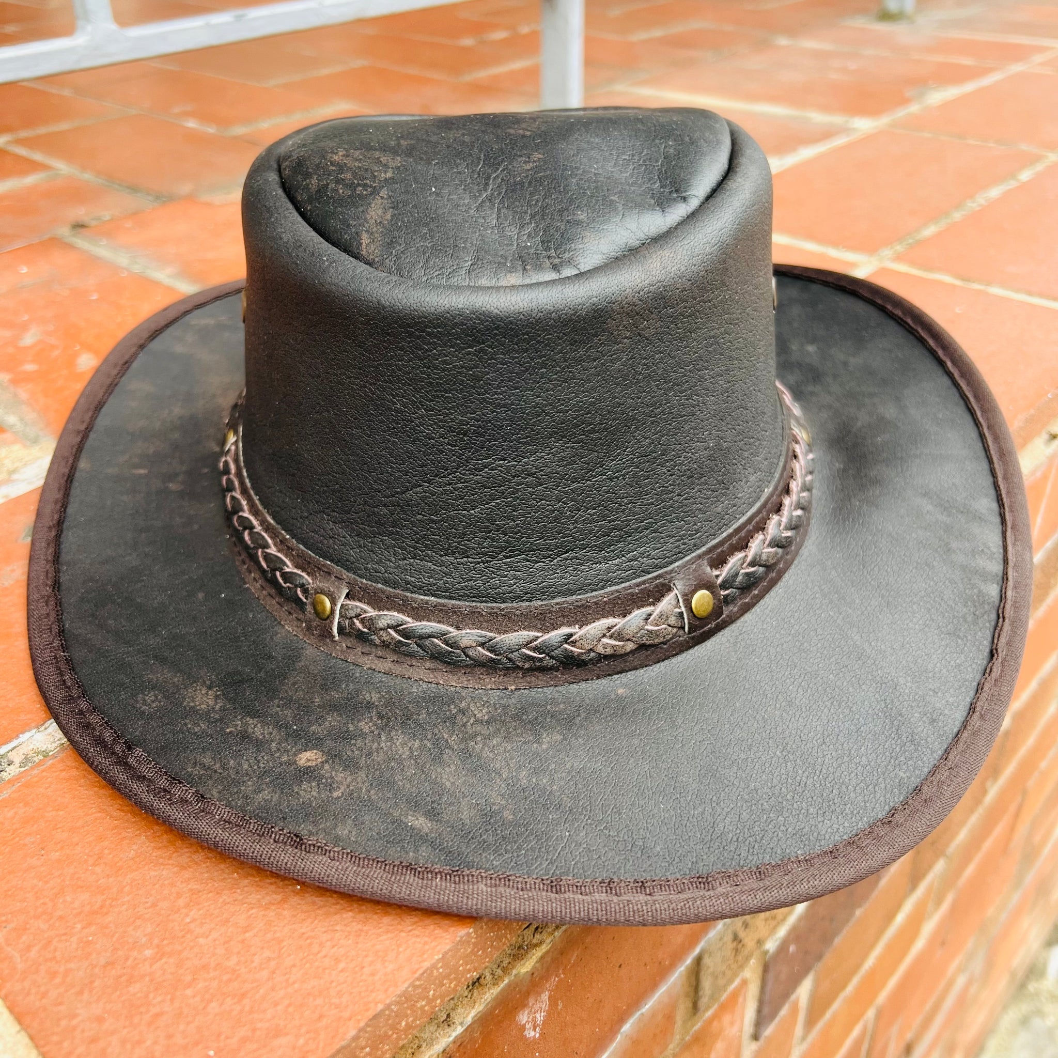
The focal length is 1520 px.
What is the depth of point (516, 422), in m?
0.430
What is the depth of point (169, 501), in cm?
52.3
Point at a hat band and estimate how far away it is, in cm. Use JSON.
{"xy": [516, 626], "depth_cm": 45.1}
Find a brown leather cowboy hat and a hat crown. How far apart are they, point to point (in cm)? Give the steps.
Brown leather cowboy hat: pixel (533, 539), depth ≈ 44.4 cm
Hat crown: pixel (509, 346), depth ≈ 41.9 cm
Difference in the image plane ≈ 5.4 cm
Depth difference = 44.4 - 41.9 = 2.5 cm
Distance = √(difference in the image plane² + depth difference²) = √(5.4² + 2.5²) = 6.0 cm
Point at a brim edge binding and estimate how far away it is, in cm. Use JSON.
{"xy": [524, 888], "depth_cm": 41.1}
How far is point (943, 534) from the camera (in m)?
0.520
